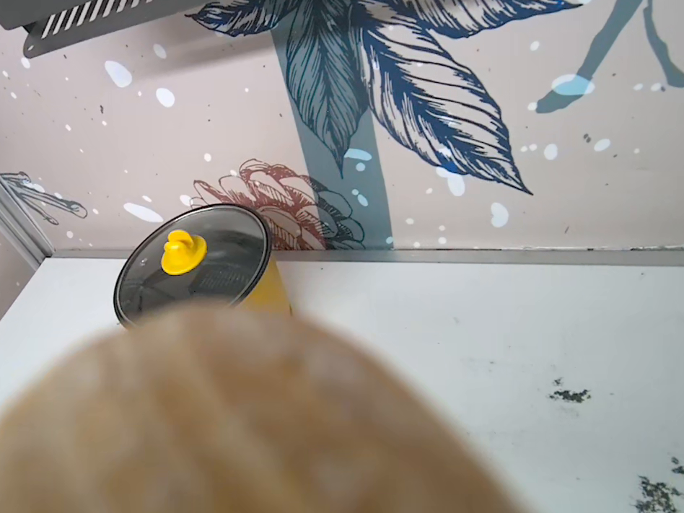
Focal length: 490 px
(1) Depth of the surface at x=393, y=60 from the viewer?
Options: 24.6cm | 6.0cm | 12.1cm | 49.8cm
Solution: 49.8cm
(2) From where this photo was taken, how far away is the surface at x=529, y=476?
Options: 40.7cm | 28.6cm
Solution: 40.7cm
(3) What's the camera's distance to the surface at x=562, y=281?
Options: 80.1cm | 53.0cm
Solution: 53.0cm
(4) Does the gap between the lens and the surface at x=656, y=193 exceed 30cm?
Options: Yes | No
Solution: Yes
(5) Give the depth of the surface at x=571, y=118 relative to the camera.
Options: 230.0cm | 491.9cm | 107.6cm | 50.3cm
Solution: 50.3cm
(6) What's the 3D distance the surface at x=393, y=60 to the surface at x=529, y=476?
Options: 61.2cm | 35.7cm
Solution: 35.7cm
